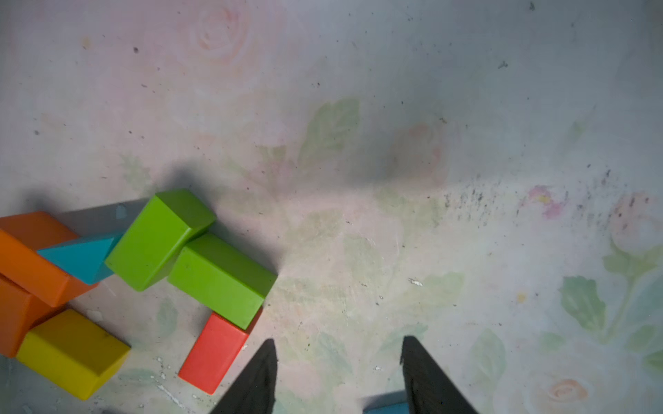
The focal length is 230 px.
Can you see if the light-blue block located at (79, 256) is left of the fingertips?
yes
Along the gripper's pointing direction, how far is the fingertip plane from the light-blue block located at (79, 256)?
6.0 centimeters
